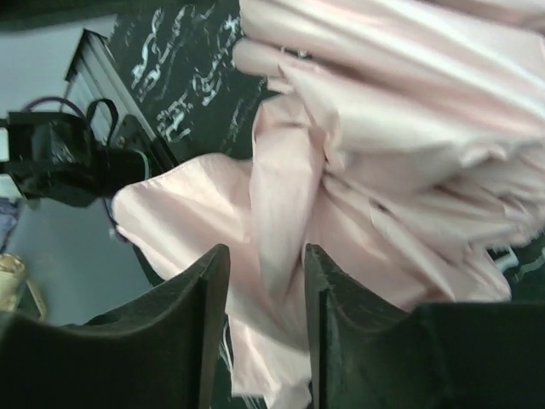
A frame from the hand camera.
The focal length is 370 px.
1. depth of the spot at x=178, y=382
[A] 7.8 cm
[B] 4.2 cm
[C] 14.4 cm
[A]
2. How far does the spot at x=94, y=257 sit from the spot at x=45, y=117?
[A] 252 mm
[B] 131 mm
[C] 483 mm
[A]
